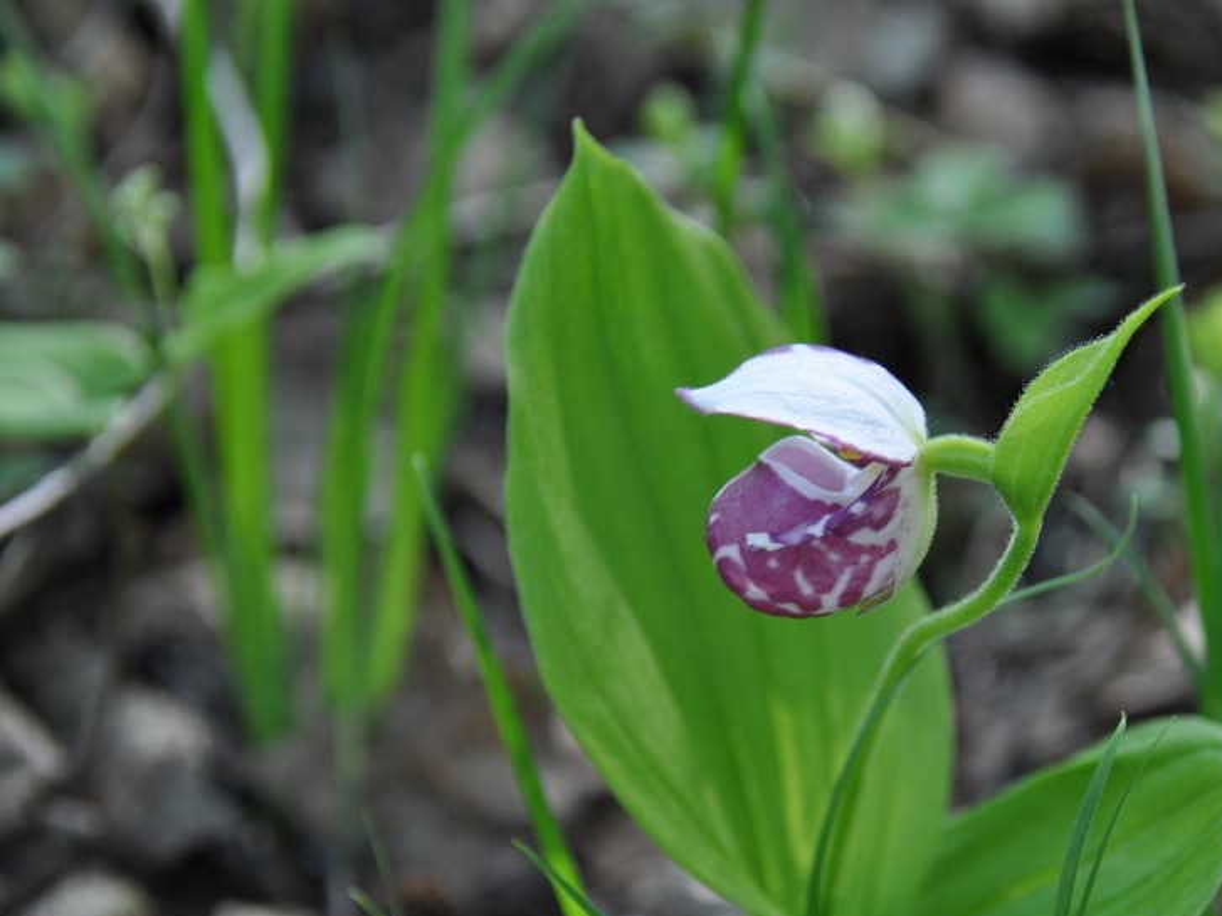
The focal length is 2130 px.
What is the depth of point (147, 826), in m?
0.296
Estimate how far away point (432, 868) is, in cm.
30.1
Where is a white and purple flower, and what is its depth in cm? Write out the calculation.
Pixel: (821, 483)
Edge pixels: (821, 348), (821, 614)
Apparent span = 614 - 348 = 266 px
Physical span ≈ 2.5 cm
Depth = focal length · physical span / apparent span = 2130 · 2.5 / 266 = 20.0 cm
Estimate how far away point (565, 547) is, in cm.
22.1
